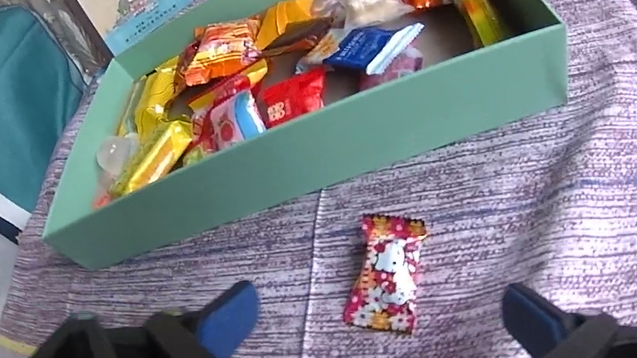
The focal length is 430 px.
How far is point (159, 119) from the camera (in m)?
0.352
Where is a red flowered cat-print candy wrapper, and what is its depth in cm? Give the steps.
Pixel: (388, 274)
Endpoints: (377, 331), (392, 216)
Size in pixels = √((392 − 377)² + (331 − 216)²) = 116 px
Real size ≈ 5.8 cm
Distance from the camera = focal length × real size ÷ size in pixels = 430 × 5.8 ÷ 116 = 21.5 cm
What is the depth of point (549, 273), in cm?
17.5
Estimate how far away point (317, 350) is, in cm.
19.8
